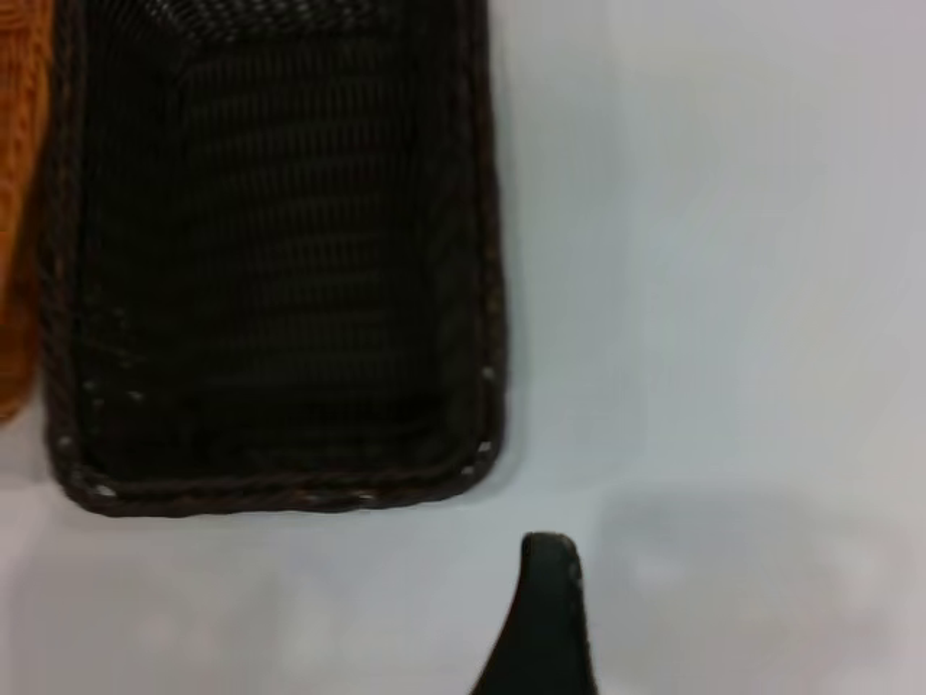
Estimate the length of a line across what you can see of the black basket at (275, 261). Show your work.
Physical span ≈ 21.4 cm
Edge pixels: (41, 258), (501, 258)
Apparent span = 501 - 41 = 460 px
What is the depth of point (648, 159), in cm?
48.4
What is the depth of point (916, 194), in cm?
46.4
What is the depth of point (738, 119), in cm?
48.3
